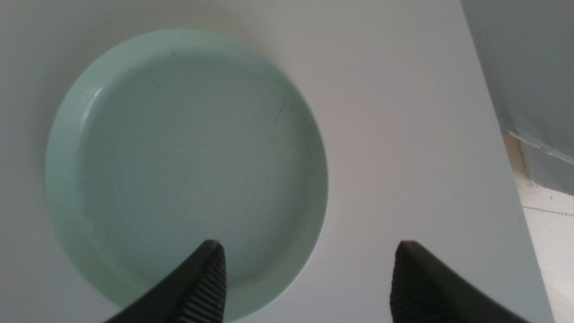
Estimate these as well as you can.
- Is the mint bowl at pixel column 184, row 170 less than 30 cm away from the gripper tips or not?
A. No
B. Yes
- B. Yes
